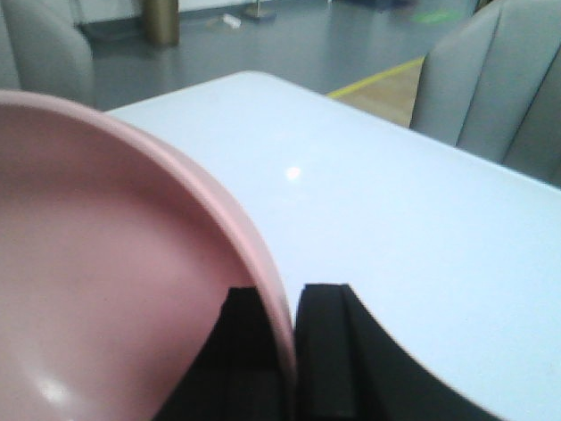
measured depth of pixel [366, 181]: 55.9 cm
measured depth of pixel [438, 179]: 57.5 cm
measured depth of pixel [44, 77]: 76.0 cm
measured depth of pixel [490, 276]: 44.3 cm
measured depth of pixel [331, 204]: 51.6 cm
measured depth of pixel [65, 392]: 15.0 cm
